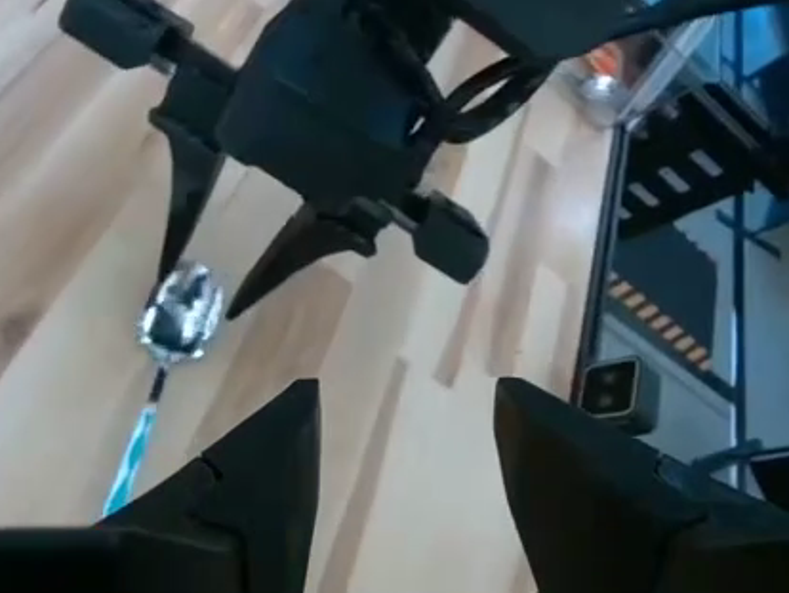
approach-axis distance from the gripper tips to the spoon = 19.1 cm
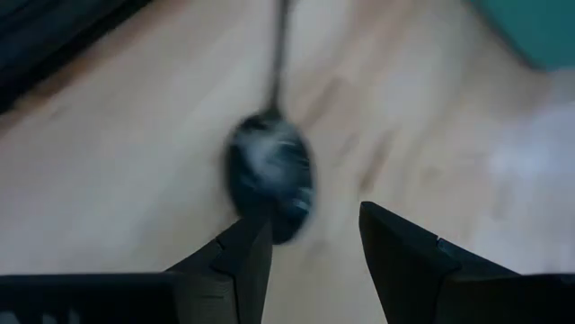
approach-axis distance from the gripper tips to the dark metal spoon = 3.4 cm
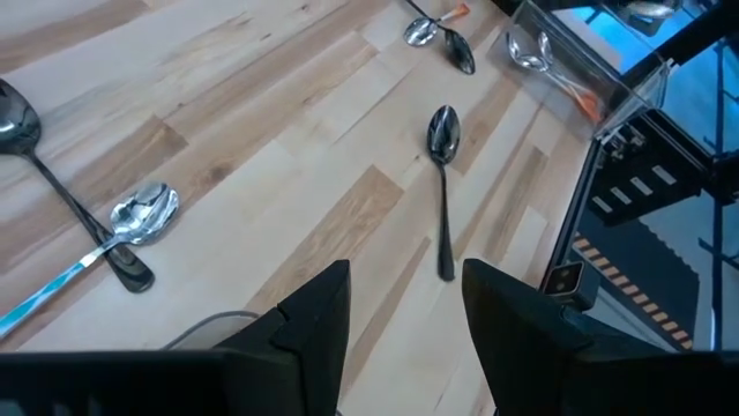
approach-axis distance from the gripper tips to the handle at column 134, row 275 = 14.3 cm
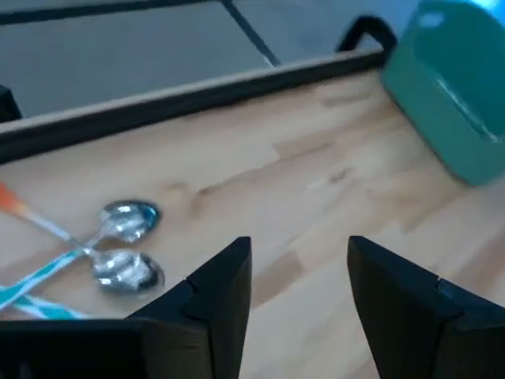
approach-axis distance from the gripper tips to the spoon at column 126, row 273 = 13.5 cm
